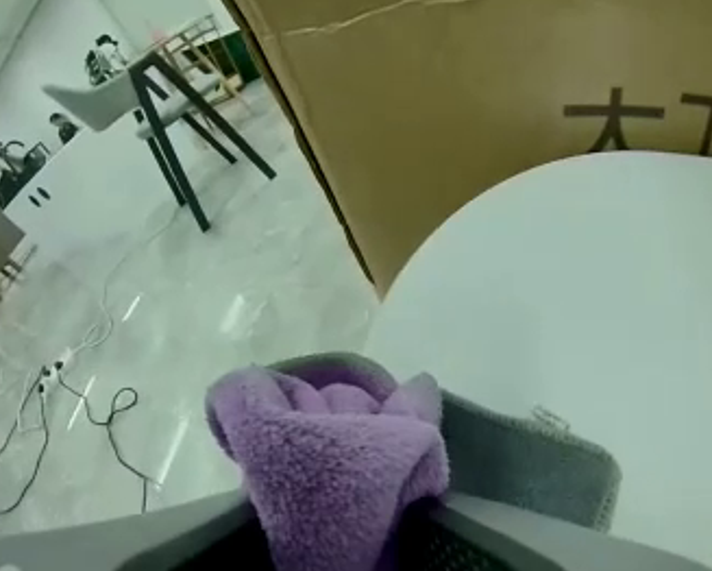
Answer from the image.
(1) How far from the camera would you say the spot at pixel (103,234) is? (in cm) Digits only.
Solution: 170.4
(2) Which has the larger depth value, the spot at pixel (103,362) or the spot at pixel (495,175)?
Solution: spot at pixel (103,362)
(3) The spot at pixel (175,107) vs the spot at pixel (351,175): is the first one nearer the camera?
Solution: no
